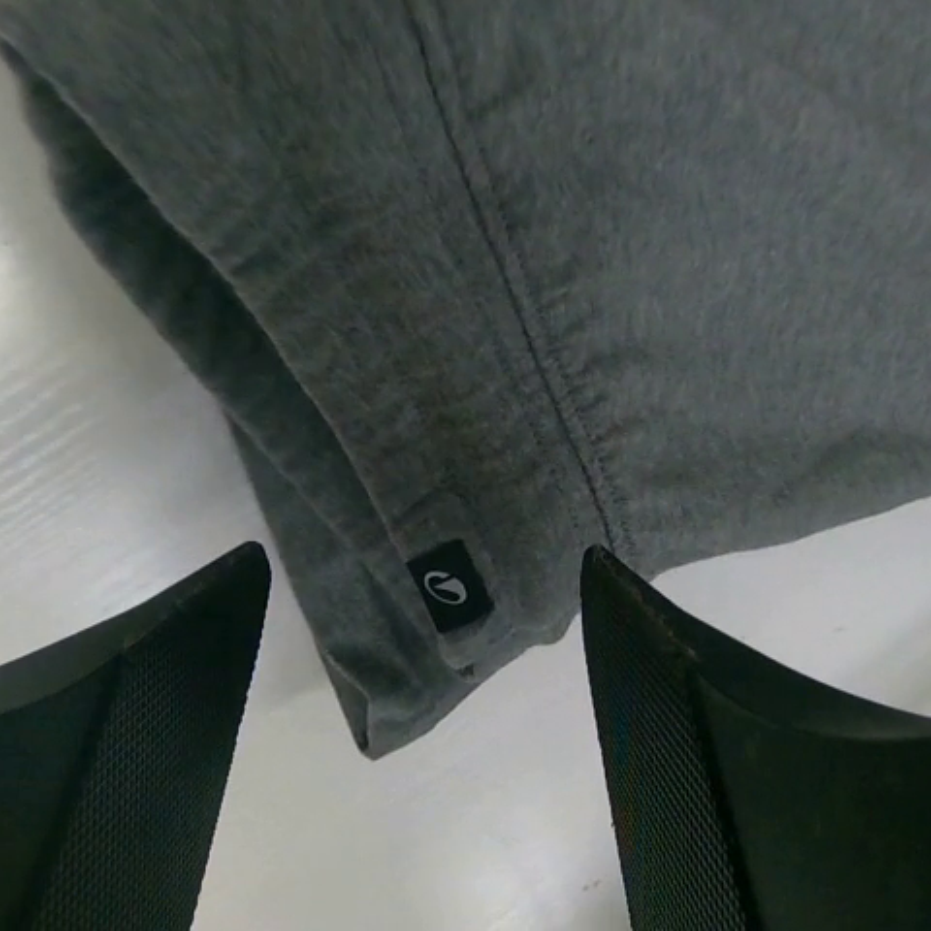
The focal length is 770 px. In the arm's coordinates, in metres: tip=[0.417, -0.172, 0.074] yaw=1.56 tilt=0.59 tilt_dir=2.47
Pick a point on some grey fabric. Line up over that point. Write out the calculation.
Grey fabric: pixel (672, 282)
Where the gripper would land: (388, 514)
Offset right in the image ~ 0.073 m
Offset up in the image ~ 0.044 m
Image right, in the arm's axes = (cos(yaw), sin(yaw)) = (cos(1.56), sin(1.56)) = (0.011, 1.000)
Image up, in the arm's axes = (-sin(yaw), cos(yaw)) = (-1.000, 0.011)
Move = offset right * image right + offset up * image up = 0.073 * (0.011, 1.000) + 0.044 * (-1.000, 0.011) = (-0.043, 0.073) m
New position = tip + move = (0.417, -0.172) + (-0.043, 0.073) = (0.374, -0.099) m
Distance to move = sqrt((-0.043)**2 + 0.073**2) = 0.085 m
Lined up already (within 0.02 m)? 0.085 >= 0.02, so no
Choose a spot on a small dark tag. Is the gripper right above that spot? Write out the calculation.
Small dark tag: pixel (447, 580)
Where the gripper would land: (388, 514)
Offset right in the image ~ 0.012 m
Offset up in the image ~ -0.017 m
Image right, in the arm's axes = (cos(yaw), sin(yaw)) = (cos(1.56), sin(1.56)) = (0.011, 1.000)
Image up, in the arm's axes = (-sin(yaw), cos(yaw)) = (-1.000, 0.011)
Move = offset right * image right + offset up * image up = 0.012 * (0.011, 1.000) + (-0.017) * (-1.000, 0.011) = (0.017, 0.012) m
New position = tip + move = (0.417, -0.172) + (0.017, 0.012) = (0.434, -0.160) m
Distance to move = sqrt(0.017**2 + 0.012**2) = 0.021 m
Lined up (within 0.02 m)? 0.021 >= 0.02, so no
